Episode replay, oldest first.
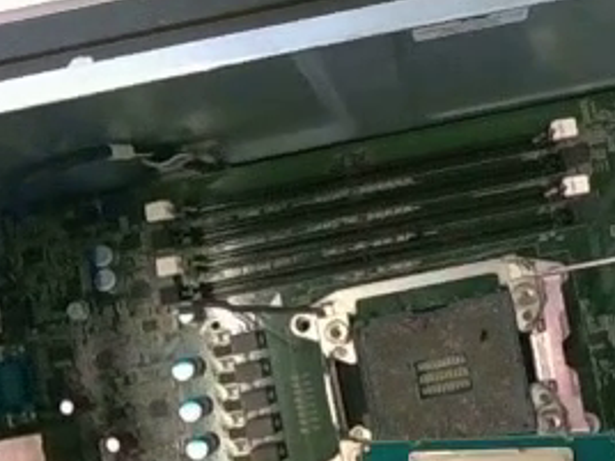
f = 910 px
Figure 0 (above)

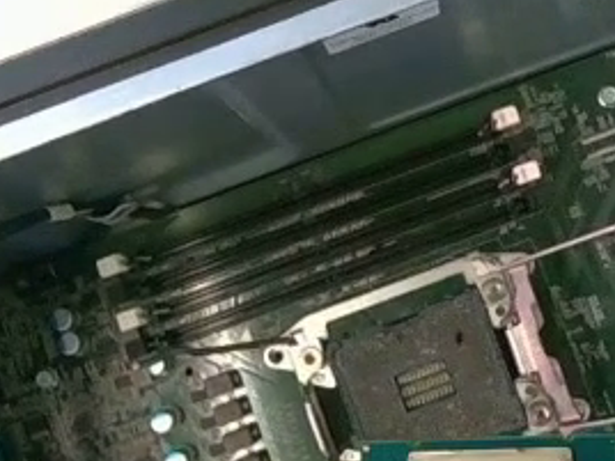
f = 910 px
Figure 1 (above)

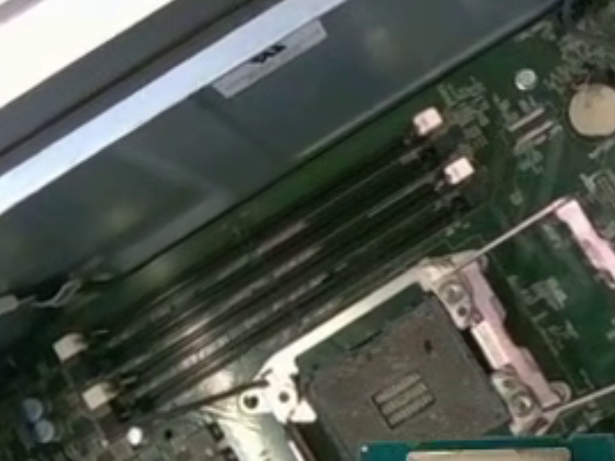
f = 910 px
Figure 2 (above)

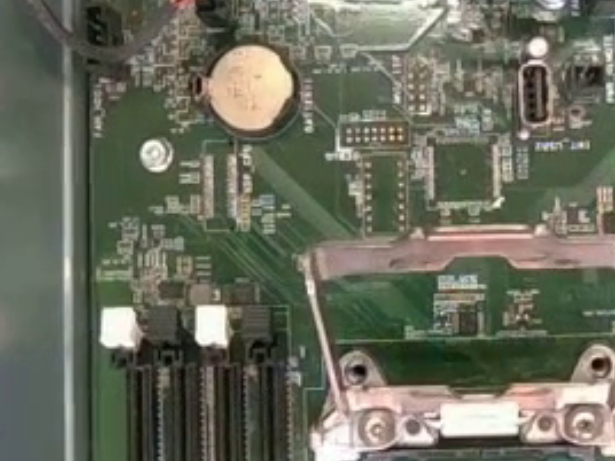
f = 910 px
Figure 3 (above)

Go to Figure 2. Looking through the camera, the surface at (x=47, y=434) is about thirteen inches away.
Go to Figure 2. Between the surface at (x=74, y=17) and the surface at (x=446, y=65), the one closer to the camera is the surface at (x=446, y=65).
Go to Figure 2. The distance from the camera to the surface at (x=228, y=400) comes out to thirteen inches.
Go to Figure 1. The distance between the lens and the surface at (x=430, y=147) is thirteen inches.
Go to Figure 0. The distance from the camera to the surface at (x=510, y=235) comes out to thirteen inches.
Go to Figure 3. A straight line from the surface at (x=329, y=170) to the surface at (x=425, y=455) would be three inches long.
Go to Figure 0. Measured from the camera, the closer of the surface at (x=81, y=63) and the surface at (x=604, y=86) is the surface at (x=81, y=63).
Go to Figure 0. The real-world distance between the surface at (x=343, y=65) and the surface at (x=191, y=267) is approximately five inches.
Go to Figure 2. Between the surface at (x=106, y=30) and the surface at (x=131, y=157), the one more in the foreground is the surface at (x=131, y=157).
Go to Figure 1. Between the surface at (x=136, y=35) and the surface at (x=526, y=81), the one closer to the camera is the surface at (x=136, y=35).
